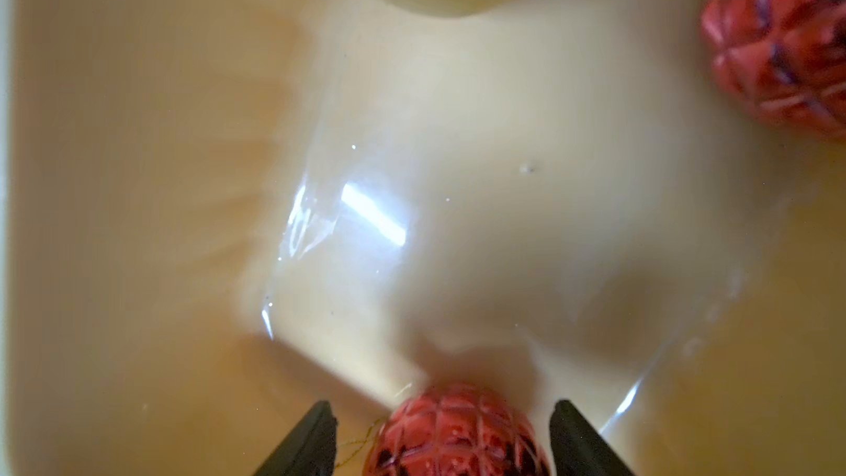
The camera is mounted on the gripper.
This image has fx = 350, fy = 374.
Q1. Would rotating the camera to the left push the yellow tray at pixel (689, 269) further from the centre of view?
A1. Yes.

Q2. Would the yellow tray at pixel (689, 269) sit on the left once the photo is rotated through 180 degrees?
A2. Yes.

